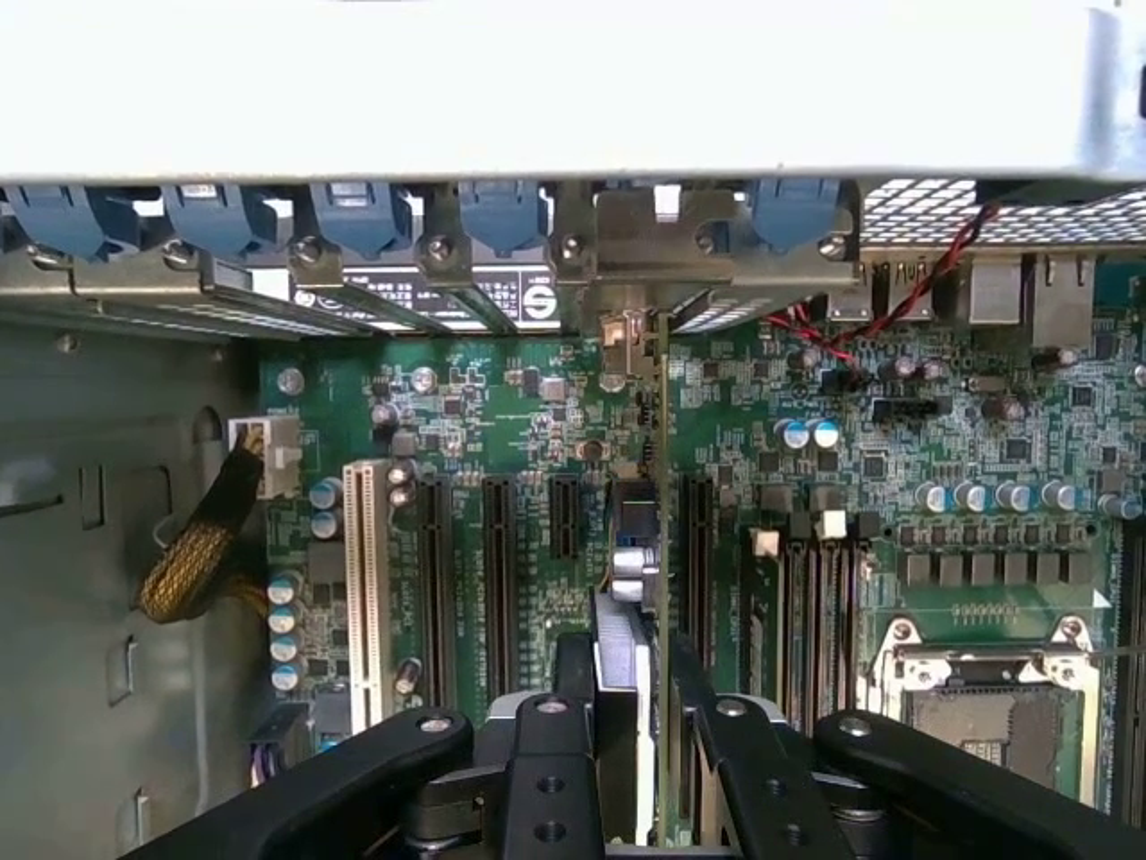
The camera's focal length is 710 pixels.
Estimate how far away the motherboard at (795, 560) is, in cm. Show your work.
Real size ≈ 27.2 cm
Edge pixels: (273, 578), (1121, 550)
Size in the image = √((1121 - 273)² + (578 - 550)²) = 848 px
Depth = focal length × real size / size in the image = 710 × 27.2 / 848 = 22.8 cm
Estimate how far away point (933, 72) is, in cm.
6.7
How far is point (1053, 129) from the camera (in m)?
0.067
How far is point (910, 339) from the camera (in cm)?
21.7
